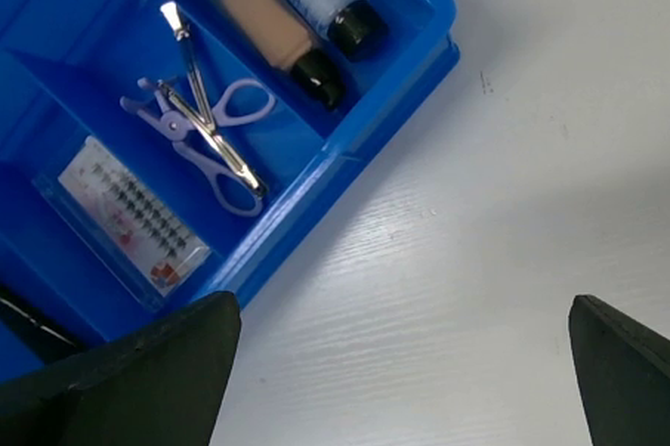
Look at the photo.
Sideways distance, fingertips to the blue divided tray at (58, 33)? Answer in mm.
Answer: left 209
